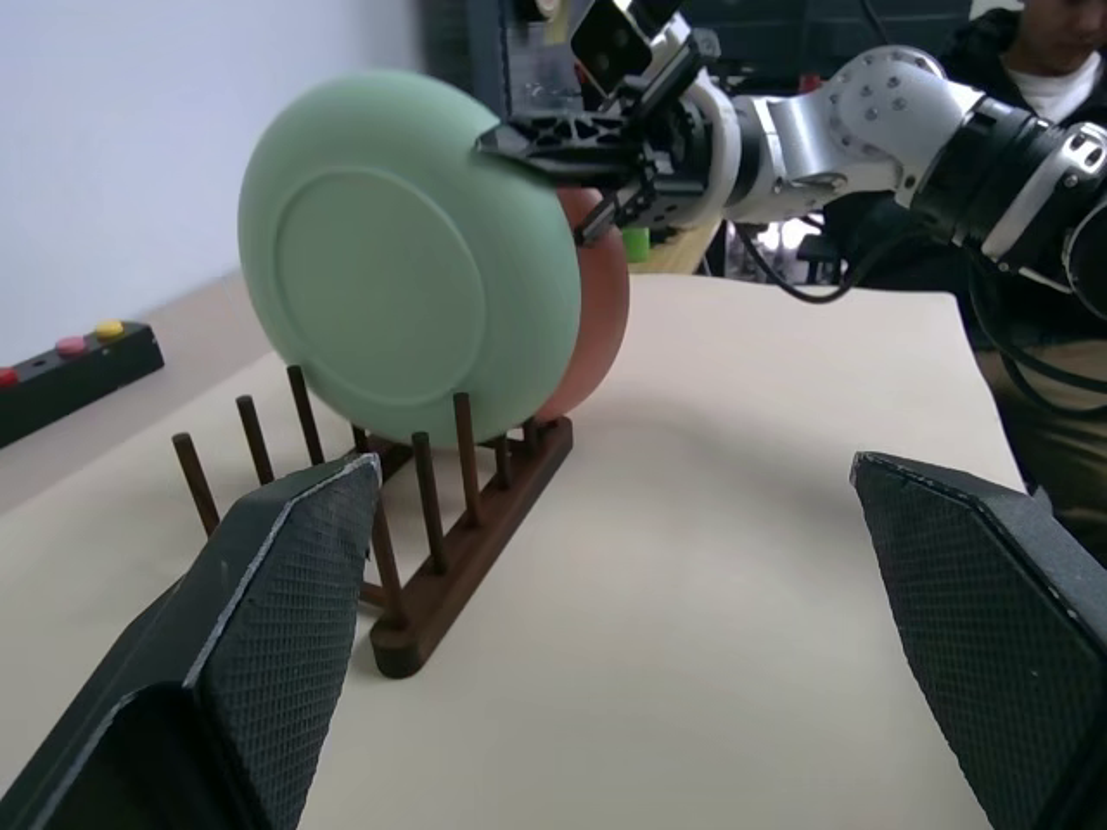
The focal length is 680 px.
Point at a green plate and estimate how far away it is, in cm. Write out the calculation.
Location: (409, 260)
Edges: (286, 108), (529, 415)
Size in pixels = sqrt((529 - 286)^2 + (415 - 108)^2) = 392 px
Physical size ≈ 17.2 cm
Depth = focal length * physical size / size in pixels = 680 * 17.2 / 392 = 29.8 cm
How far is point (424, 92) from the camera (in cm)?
28.1
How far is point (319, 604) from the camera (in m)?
0.078
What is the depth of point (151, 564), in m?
0.333
